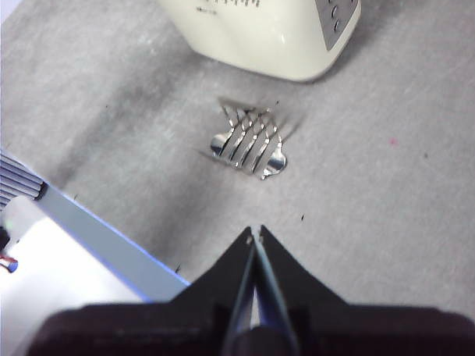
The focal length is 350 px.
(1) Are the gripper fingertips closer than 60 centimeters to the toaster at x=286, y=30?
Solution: yes
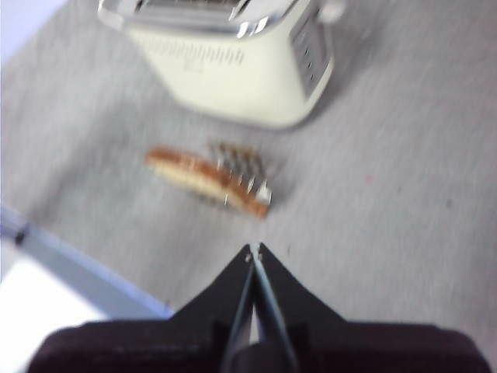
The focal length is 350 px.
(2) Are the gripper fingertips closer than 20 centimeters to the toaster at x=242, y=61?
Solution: no
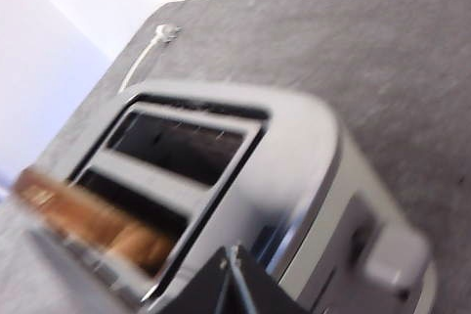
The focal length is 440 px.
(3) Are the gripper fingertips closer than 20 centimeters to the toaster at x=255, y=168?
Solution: yes
